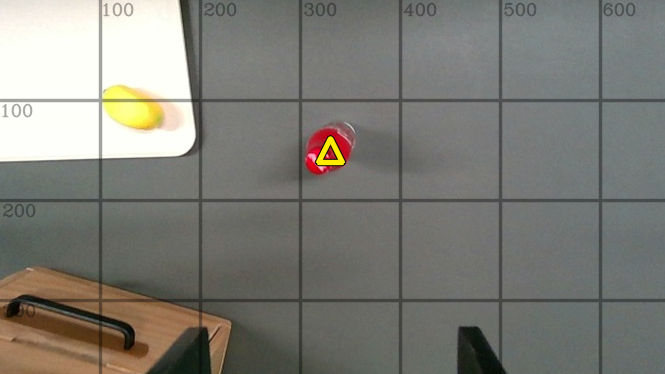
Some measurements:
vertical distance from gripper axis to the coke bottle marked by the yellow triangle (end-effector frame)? About 56 millimeters up.
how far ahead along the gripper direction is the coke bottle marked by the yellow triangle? 294 millimeters more.
